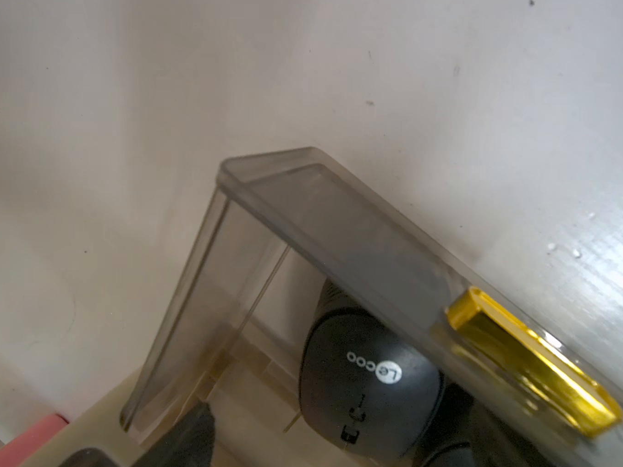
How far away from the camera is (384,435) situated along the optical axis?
12.4 centimetres

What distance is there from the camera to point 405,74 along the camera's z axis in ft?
0.381

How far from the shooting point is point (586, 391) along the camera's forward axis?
7.3cm

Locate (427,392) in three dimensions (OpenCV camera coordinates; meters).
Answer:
(0.045, 0.057, 0.113)

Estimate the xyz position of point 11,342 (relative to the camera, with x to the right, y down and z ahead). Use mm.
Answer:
(-312, 107, 348)

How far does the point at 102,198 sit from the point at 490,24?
0.226m

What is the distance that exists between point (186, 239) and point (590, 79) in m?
0.197

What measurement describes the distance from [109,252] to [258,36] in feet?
0.572

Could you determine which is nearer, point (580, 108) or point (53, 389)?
point (580, 108)

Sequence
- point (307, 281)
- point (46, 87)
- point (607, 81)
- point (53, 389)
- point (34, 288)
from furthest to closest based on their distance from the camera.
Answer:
1. point (53, 389)
2. point (34, 288)
3. point (46, 87)
4. point (307, 281)
5. point (607, 81)

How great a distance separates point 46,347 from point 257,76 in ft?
1.108

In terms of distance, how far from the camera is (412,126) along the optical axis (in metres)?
0.120

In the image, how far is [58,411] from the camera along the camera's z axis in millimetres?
361

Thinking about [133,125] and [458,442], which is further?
[133,125]

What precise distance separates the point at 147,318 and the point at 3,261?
165 mm

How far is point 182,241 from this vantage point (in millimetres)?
193

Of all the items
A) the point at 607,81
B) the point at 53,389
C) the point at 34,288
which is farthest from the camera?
the point at 53,389

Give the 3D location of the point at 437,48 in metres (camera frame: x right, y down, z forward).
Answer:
(0.045, -0.062, 0.109)

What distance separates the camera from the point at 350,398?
123 mm

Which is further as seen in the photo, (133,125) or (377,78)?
(133,125)

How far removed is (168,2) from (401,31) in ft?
0.351

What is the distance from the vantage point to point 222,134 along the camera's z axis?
0.158m

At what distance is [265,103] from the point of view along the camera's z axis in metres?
0.143
